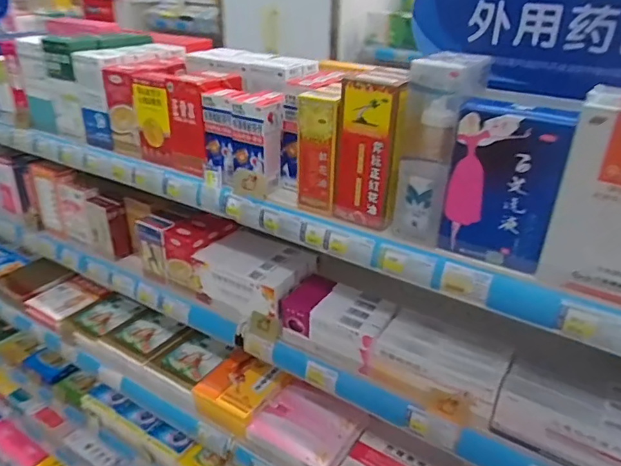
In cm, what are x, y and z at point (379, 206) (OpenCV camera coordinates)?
(7.9, -3.0, 57.7)

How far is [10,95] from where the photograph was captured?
35.58 inches

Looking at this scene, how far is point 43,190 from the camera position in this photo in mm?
964

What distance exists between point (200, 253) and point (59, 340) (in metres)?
0.482

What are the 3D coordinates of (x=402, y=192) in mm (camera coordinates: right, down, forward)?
(100, -45, 555)

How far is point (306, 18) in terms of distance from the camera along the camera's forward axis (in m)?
1.892

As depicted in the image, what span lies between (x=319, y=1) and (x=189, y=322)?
4.671 ft

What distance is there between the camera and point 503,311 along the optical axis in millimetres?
517

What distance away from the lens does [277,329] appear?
75.5 cm

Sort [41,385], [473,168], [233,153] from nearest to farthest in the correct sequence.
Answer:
[473,168]
[233,153]
[41,385]

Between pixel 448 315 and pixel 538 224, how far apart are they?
27.4cm

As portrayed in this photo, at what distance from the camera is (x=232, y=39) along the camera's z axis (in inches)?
79.91

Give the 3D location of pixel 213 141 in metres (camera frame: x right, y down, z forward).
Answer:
(-0.129, -0.122, 0.678)

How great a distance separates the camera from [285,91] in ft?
2.099

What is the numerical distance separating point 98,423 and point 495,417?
869 mm

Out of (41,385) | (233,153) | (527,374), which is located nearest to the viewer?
(527,374)

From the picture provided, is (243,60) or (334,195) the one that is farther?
(243,60)

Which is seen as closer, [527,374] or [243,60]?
[527,374]

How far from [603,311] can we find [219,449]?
2.156ft

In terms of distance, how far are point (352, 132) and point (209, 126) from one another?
0.212 metres

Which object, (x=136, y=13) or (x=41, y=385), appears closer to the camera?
(x=41, y=385)

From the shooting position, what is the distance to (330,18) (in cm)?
181.8

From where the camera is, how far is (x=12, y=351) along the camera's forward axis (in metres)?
1.255
